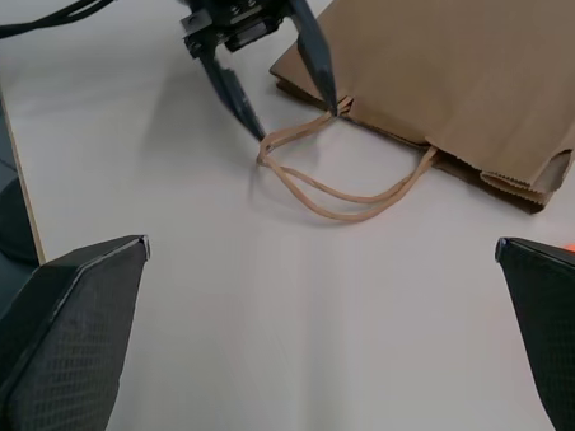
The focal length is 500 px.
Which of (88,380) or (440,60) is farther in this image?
(440,60)

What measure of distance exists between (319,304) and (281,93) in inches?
7.36

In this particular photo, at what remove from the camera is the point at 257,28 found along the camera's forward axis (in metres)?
0.316

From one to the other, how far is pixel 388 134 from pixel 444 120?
0.037m

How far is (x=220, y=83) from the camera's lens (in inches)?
12.38

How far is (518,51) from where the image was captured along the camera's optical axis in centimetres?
33.4

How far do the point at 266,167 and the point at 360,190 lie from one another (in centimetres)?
7.0

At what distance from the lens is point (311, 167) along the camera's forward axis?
34.2 cm

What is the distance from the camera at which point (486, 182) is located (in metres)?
0.308

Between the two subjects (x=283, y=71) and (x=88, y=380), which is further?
(x=283, y=71)

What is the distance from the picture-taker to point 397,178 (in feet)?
1.072

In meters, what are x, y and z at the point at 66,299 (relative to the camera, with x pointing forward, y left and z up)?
(0.066, 0.029, -0.011)

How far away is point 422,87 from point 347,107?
5.3cm

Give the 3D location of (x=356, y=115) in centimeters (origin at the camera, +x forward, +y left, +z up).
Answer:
(35.4, -4.9, 7.1)

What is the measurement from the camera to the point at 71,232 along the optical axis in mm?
319

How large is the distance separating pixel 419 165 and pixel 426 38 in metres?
0.105

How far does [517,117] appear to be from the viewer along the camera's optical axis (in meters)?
0.315

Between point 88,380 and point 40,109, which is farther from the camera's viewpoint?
point 40,109

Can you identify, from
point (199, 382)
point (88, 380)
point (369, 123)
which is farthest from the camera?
point (369, 123)

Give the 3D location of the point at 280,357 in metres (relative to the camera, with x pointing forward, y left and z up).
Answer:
(0.260, 0.004, -0.074)

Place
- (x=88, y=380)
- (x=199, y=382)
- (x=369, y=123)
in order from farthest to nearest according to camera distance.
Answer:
(x=369, y=123) → (x=199, y=382) → (x=88, y=380)

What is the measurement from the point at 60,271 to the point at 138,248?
0.084 ft

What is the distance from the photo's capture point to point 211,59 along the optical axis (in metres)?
0.309
